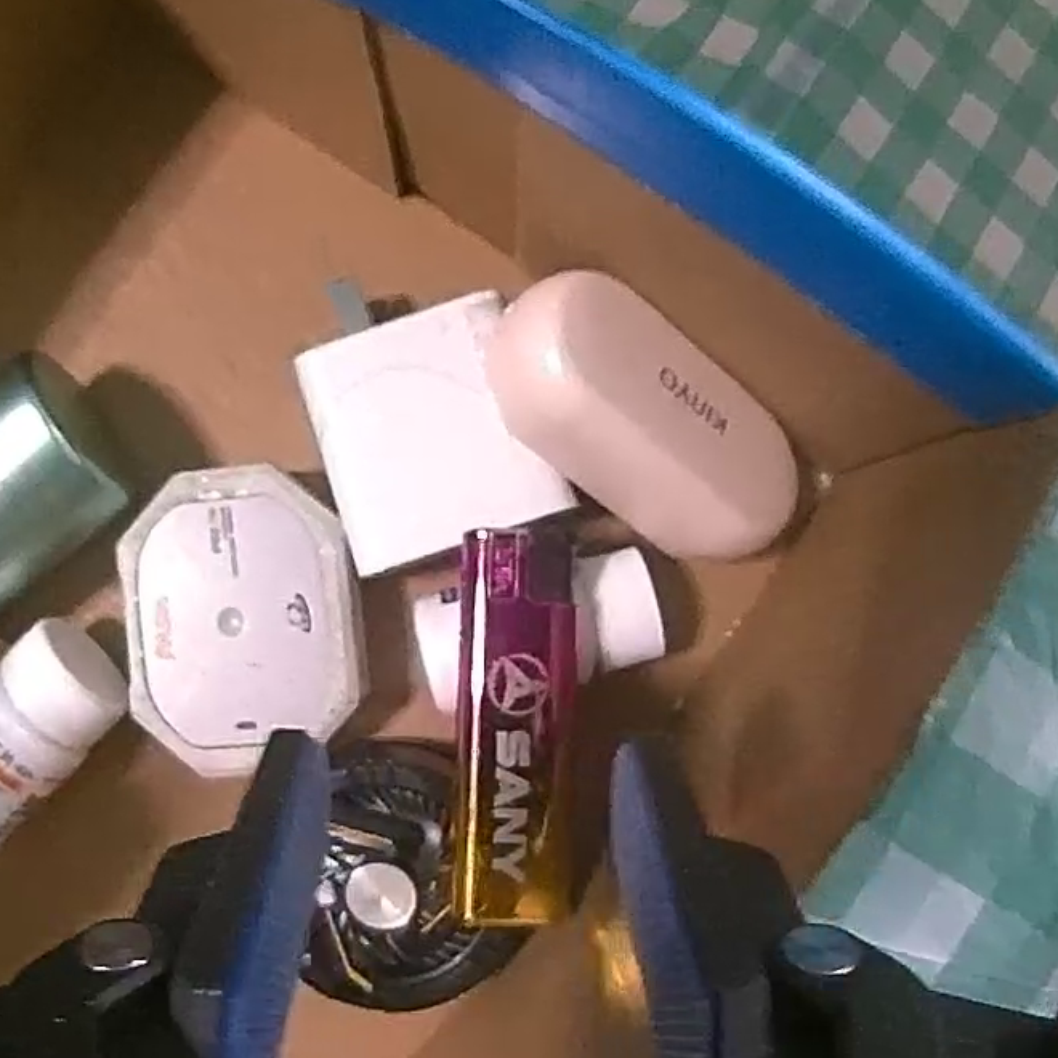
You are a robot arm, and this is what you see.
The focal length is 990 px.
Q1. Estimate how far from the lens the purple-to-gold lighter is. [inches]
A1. 7.5 in

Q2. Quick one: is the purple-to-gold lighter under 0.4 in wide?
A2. nope

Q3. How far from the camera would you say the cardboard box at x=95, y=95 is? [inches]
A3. 9.4 in

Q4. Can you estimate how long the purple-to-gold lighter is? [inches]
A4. 3.1 in

